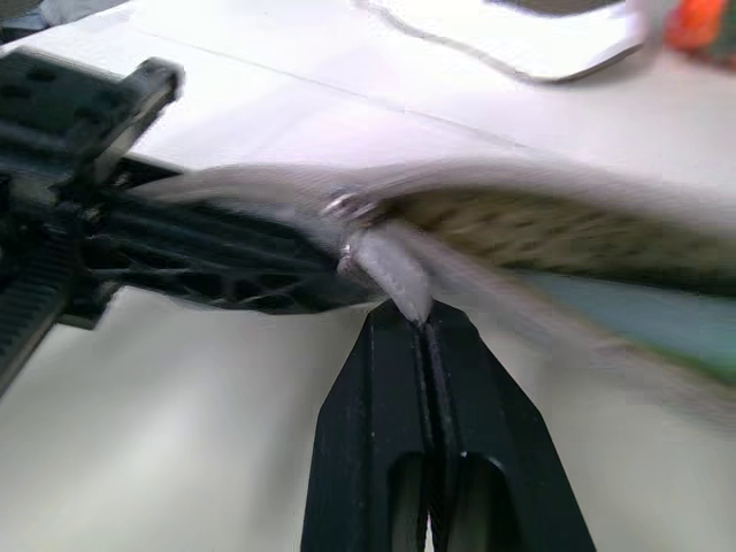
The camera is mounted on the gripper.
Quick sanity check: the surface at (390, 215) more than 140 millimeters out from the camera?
No.
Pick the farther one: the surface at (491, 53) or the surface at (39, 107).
surface at (491, 53)
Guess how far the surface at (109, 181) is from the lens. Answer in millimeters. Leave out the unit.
111
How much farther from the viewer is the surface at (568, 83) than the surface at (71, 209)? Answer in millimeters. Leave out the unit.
221
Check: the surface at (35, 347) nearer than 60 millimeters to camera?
No.
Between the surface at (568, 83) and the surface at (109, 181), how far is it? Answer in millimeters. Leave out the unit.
315
